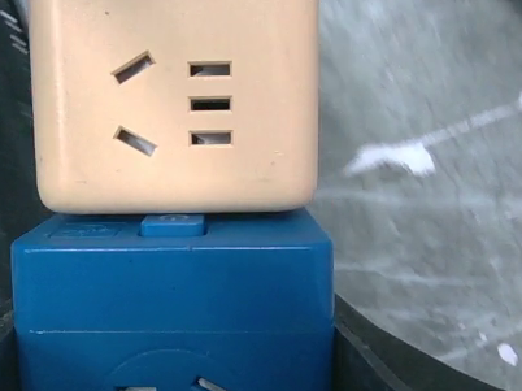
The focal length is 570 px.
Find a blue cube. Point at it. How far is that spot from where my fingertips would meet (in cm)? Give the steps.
Where the fingertips would meet: pixel (184, 289), depth ≈ 14.9 cm
Blue cube: pixel (174, 311), depth ≈ 10.0 cm
Forward = object depth − fingertip depth = 10.0 − 14.9 = -4.9 cm
Right of the fingertips ≈ 0.0 cm
Down from the fingertips ≈ -0.2 cm
Total distance = √(forward² + right² + down²) = √((-4.9)² + 0.0² + (-0.2)²) = 4.9 cm
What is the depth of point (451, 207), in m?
0.209
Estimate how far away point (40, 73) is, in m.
0.107
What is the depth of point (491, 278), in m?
0.207
